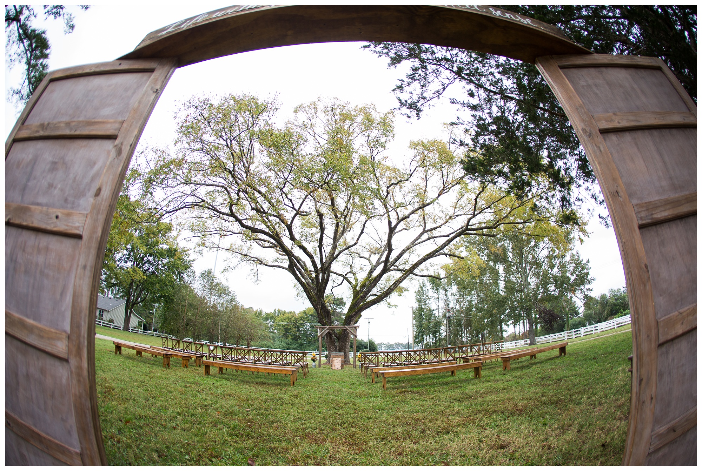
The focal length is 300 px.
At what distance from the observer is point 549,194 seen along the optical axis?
23.6 ft

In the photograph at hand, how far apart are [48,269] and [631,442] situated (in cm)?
395

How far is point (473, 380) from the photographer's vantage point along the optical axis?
23.7 feet

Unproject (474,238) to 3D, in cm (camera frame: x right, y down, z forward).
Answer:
(592, 15, 1451)

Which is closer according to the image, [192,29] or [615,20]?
[192,29]

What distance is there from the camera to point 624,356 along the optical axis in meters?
6.66

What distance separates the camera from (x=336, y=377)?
882cm

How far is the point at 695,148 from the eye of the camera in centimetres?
236

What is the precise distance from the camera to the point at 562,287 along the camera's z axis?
508 inches

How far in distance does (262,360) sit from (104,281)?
22.5 ft

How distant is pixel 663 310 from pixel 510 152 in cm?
487

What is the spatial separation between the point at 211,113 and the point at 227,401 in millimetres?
9304

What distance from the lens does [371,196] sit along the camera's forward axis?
11.2 metres

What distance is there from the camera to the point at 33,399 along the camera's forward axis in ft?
6.54

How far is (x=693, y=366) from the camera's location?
6.81ft

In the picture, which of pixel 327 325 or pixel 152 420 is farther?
pixel 327 325

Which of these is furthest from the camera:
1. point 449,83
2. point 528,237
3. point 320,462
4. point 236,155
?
point 528,237

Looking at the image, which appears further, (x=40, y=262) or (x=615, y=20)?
(x=615, y=20)

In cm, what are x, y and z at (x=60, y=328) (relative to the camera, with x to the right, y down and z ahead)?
(-183, 59, 191)

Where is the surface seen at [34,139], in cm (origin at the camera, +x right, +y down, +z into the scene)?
(-241, -73, 231)

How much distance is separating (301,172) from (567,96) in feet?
28.6

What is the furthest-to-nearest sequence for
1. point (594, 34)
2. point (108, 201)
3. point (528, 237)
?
1. point (528, 237)
2. point (594, 34)
3. point (108, 201)

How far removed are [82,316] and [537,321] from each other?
15488 millimetres
